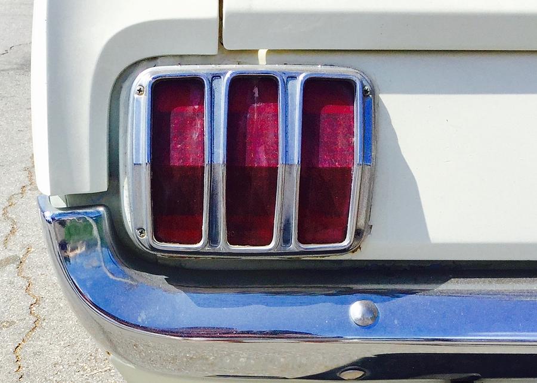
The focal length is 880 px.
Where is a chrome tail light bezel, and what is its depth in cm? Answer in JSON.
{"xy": [219, 159], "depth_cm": 72.5}
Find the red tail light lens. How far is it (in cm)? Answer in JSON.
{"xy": [252, 159], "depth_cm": 73.8}
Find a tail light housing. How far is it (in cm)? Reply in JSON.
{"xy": [250, 160], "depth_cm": 73.8}
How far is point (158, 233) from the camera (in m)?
0.76
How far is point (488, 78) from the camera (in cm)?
75.1
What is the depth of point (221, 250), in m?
0.75
